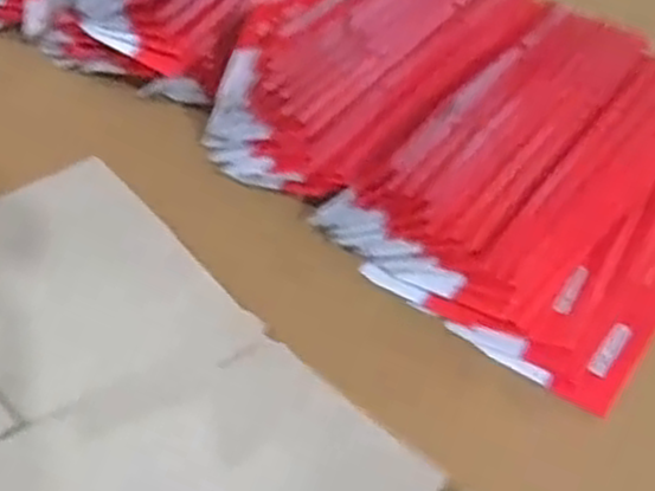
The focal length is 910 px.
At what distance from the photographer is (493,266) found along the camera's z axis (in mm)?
645

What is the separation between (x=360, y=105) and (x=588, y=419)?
298mm

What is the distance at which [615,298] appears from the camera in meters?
0.70

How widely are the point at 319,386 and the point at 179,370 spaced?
99mm

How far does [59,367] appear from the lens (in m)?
0.62

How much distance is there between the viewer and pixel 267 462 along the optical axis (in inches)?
22.46

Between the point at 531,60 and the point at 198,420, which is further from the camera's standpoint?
the point at 531,60

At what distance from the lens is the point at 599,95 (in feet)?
2.56

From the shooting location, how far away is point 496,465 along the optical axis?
1.990 feet

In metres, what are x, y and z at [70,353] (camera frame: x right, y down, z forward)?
(-0.181, 0.076, 0.631)

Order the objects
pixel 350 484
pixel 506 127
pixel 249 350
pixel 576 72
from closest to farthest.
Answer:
pixel 350 484 < pixel 249 350 < pixel 506 127 < pixel 576 72

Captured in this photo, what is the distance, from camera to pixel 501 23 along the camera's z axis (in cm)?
84.3

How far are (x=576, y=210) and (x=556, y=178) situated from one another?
0.03 meters

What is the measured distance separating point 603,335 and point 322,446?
0.774 ft

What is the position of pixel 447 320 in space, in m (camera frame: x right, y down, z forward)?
(0.090, 0.057, 0.690)

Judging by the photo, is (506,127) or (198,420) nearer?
(198,420)

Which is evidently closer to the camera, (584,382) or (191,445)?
(191,445)

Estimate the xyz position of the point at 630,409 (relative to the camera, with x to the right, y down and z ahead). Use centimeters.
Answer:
(21.4, 11.7, 64.8)

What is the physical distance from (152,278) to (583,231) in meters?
0.33

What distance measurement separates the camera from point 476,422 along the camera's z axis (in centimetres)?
63.1

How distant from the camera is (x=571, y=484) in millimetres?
596

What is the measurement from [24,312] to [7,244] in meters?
0.07

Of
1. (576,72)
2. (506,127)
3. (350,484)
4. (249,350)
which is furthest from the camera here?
(576,72)
